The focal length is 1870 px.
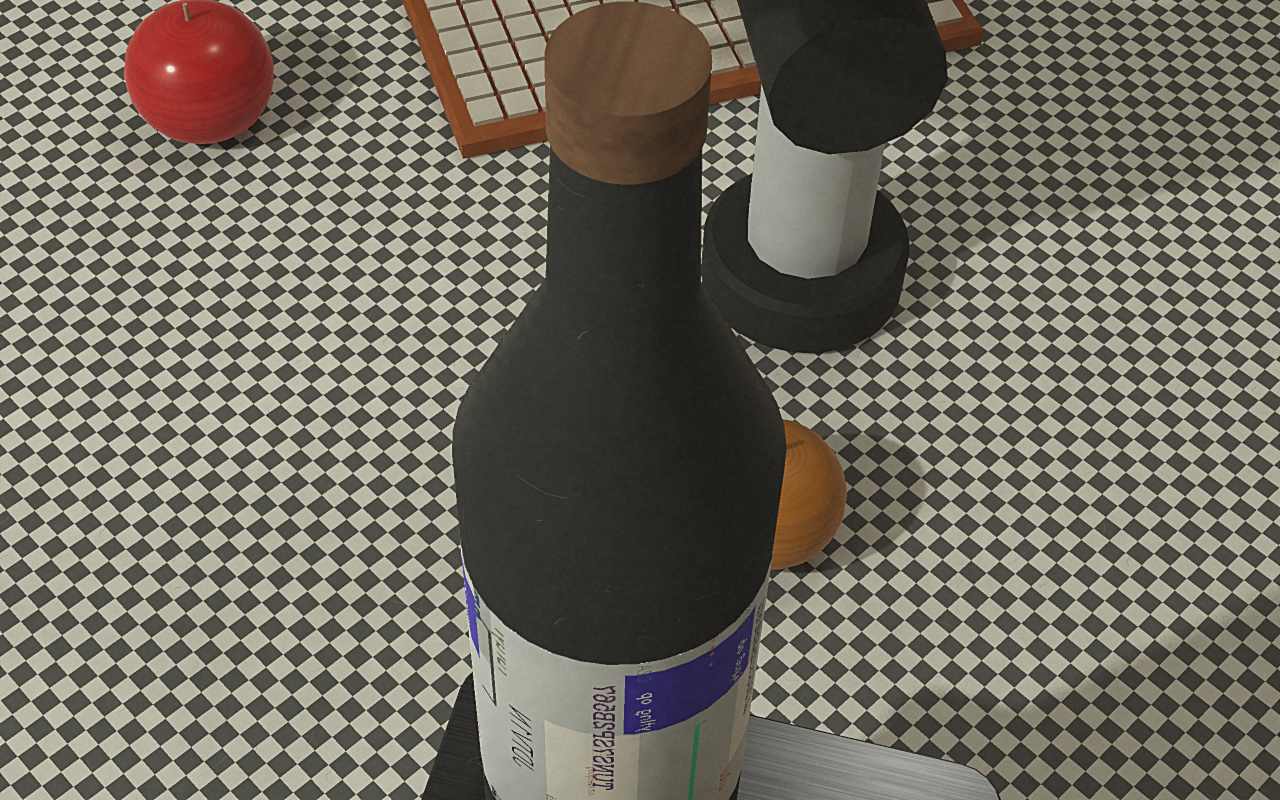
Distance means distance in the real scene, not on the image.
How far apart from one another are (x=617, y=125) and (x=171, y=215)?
2.227 feet

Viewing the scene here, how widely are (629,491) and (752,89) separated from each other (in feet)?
2.161

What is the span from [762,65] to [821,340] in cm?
16.5

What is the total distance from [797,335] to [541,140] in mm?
193

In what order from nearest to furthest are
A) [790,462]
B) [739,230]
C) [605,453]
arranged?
1. [605,453]
2. [790,462]
3. [739,230]

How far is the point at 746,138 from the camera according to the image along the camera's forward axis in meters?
1.004

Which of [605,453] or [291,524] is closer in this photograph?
[605,453]

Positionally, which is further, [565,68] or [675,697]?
[675,697]

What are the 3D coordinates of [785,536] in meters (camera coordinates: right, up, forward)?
(0.062, -0.058, 0.796)

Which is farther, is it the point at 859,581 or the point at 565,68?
the point at 859,581

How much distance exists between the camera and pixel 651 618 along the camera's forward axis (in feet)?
1.361

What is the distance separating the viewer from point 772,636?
32.14 inches

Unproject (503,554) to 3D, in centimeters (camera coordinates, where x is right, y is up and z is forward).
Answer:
(-3.0, -3.4, 41.0)

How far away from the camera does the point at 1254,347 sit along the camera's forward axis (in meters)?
0.923

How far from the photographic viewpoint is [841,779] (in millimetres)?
578

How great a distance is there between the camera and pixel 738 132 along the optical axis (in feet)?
3.302

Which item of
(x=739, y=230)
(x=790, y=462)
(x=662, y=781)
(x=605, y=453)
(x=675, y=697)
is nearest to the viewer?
(x=605, y=453)

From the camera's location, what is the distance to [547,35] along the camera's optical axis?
1.030 metres

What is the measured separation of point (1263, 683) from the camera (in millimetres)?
808

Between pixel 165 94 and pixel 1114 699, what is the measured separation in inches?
21.42

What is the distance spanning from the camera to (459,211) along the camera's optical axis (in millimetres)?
967

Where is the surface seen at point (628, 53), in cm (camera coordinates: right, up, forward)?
(-0.2, 6.2, 33.4)

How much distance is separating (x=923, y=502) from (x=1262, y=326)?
0.210 meters
